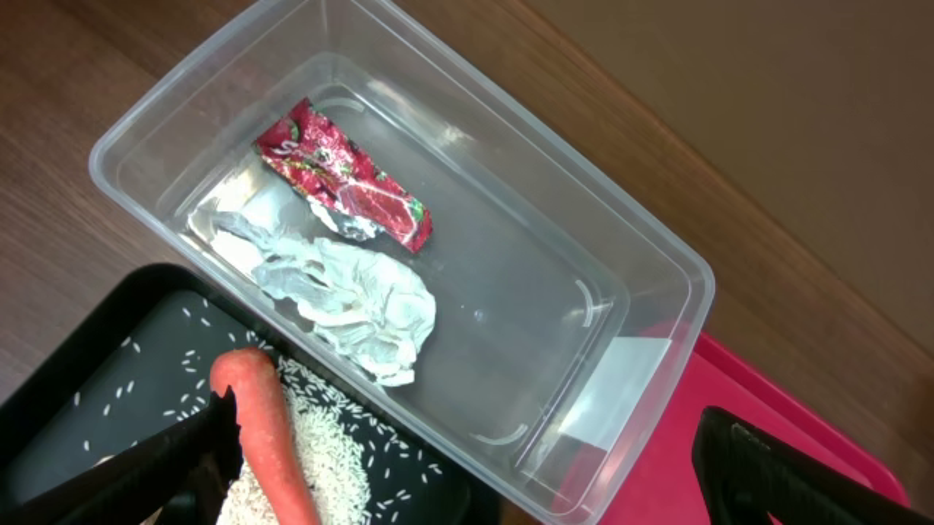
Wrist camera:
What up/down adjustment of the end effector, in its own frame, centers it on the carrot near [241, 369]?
Down 10.9 cm.
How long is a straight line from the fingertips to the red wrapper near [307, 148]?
29.9 cm.
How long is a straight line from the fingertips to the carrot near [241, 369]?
23.3 cm.
